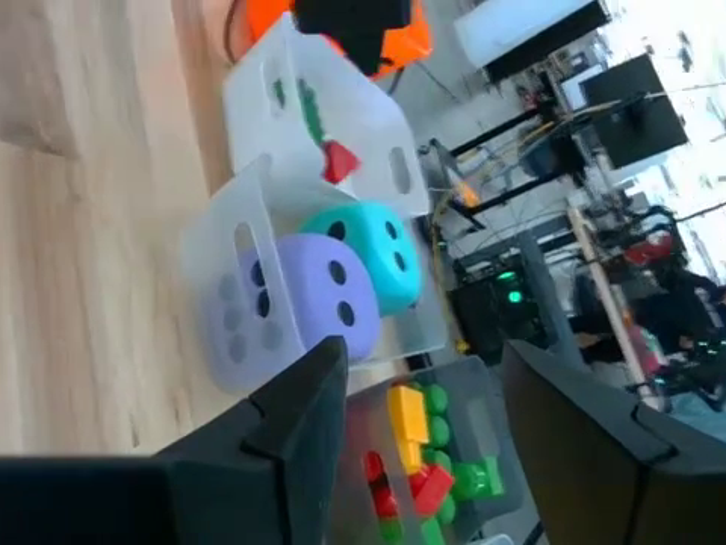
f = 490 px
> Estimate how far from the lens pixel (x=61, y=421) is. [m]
~0.231 m.
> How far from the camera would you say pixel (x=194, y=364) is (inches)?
~11.9 in.
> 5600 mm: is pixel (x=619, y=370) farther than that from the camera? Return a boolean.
False
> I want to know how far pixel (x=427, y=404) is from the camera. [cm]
~44.7 cm.
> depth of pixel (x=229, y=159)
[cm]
~40.1 cm.
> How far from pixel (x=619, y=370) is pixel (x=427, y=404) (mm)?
~3242 mm.
